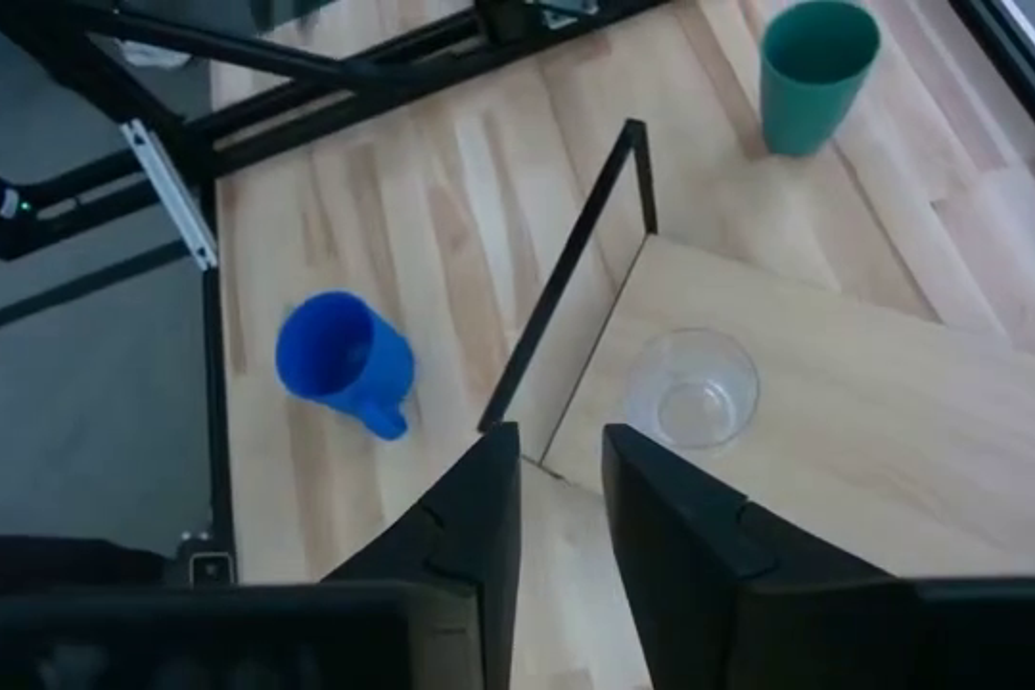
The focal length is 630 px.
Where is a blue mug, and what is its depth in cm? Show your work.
Pixel: (342, 353)
Endpoints: (285, 326), (409, 386)
Size in the image = sqrt((409 - 285)^2 + (386 - 326)^2) = 138 px
True size ≈ 10.8 cm
Distance = focal length * true size / size in the image = 630 * 10.8 / 138 = 49.3 cm
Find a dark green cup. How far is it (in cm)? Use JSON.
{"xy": [823, 37], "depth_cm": 46.5}
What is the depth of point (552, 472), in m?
0.445
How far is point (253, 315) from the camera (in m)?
0.607
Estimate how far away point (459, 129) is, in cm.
62.1
